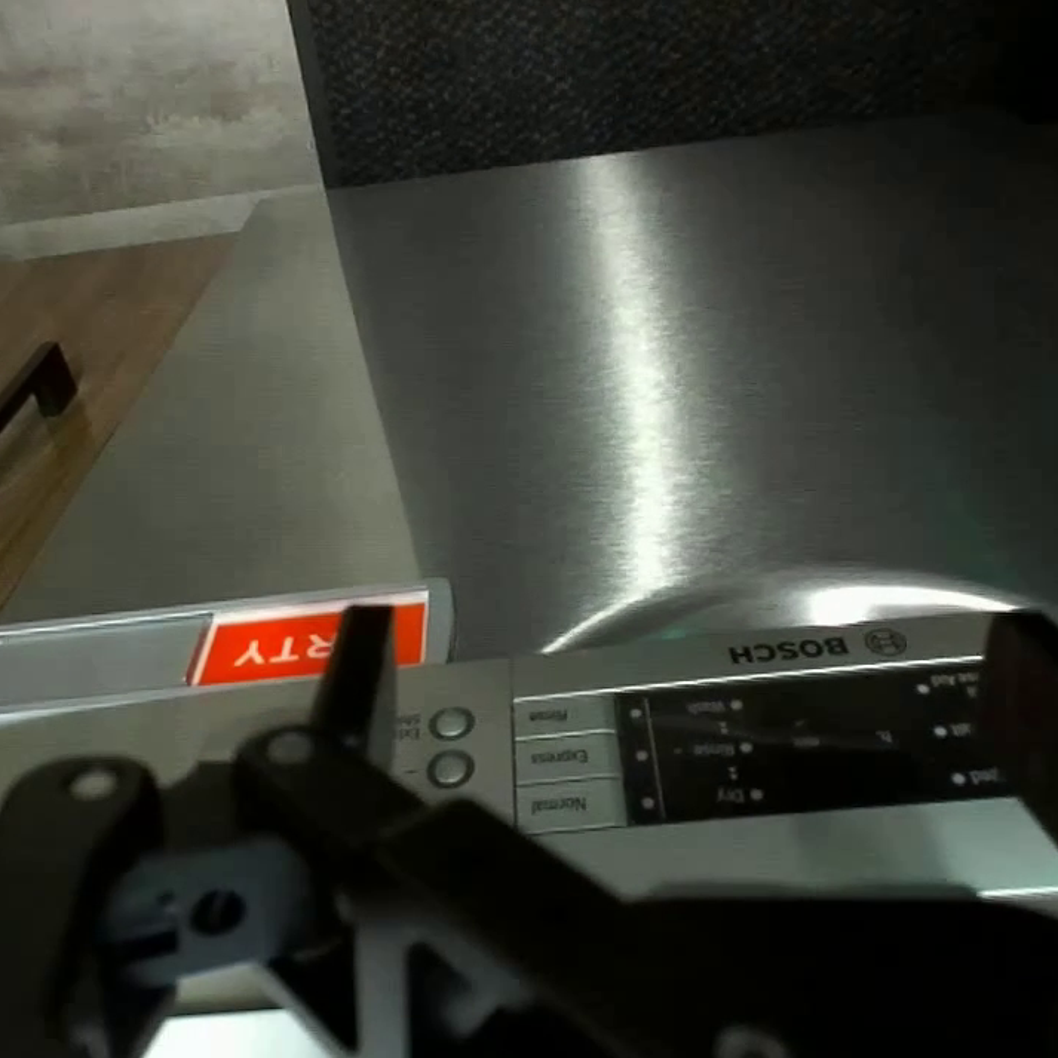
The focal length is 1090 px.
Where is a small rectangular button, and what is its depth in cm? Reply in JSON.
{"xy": [580, 805], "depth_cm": 29.1}
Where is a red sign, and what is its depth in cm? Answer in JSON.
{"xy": [264, 649], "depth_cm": 37.3}
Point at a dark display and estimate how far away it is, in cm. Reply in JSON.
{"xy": [791, 745], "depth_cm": 29.8}
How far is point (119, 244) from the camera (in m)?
1.002
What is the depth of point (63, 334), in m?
0.752
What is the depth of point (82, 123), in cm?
95.0
